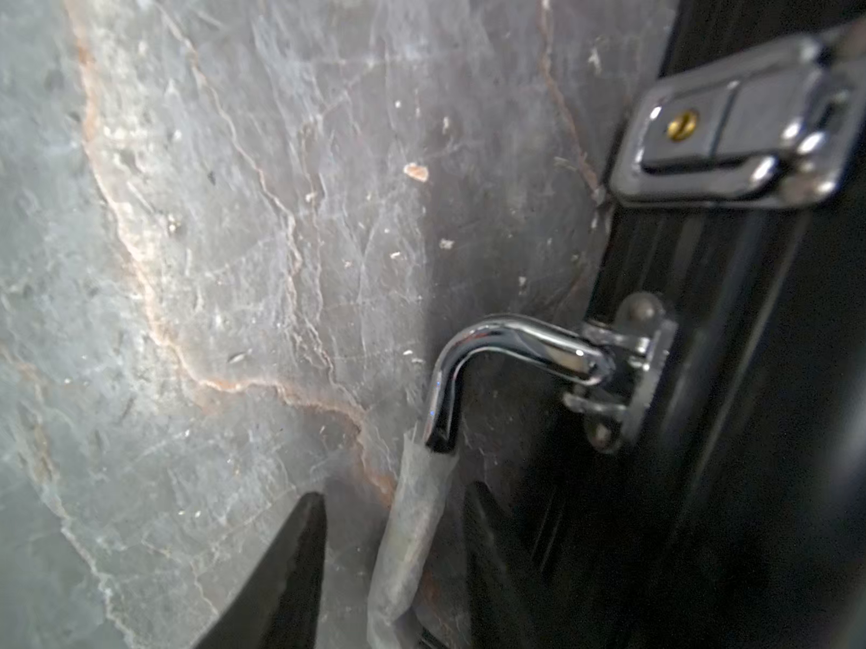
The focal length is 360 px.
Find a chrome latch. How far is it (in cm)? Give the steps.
Position in the image: (741, 133)
Endpoints: (741, 52), (788, 208)
Size in pixels = √((788 - 741)² + (208 - 52)²) = 163 px
Real size ≈ 3.2 cm
Depth = focal length · real size / size in pixels = 360 · 3.2 / 163 = 7.1 cm
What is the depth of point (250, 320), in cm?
9.3
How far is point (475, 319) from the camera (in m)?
0.105
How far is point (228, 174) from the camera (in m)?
0.085
